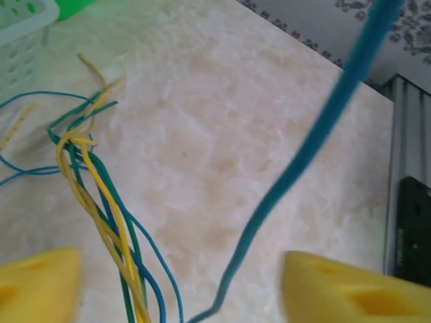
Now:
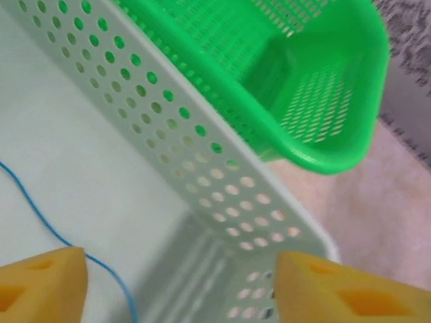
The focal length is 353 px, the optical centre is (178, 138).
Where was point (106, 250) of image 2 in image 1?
out of view
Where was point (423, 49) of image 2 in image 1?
out of view
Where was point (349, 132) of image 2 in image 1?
out of view
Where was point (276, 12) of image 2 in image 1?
out of view
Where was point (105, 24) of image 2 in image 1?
out of view
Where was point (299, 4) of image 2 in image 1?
out of view
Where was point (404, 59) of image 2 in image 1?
out of view
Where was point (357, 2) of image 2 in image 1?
out of view
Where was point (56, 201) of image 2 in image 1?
out of view
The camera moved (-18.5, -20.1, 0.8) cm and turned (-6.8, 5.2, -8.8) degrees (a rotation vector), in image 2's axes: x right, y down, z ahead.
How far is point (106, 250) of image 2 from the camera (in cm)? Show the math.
Match in image 1: out of view, so can't triangulate
Estimated depth ~ 22.6 cm
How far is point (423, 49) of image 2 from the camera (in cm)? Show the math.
Match in image 1: out of view, so can't triangulate
Estimated depth ~ 46.6 cm
